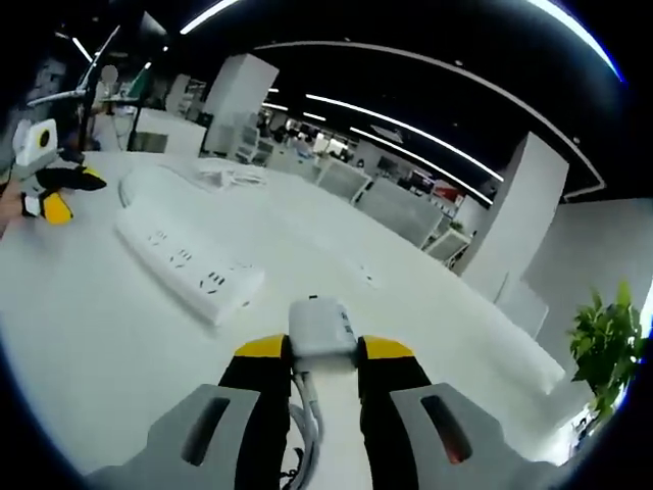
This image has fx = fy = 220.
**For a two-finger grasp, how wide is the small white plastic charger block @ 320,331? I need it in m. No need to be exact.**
0.03 metres

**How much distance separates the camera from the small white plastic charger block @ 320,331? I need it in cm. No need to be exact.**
11 centimetres

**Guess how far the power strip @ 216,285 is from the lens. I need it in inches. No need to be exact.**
7 inches

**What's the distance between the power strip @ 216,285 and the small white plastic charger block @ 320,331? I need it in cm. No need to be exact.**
12 centimetres

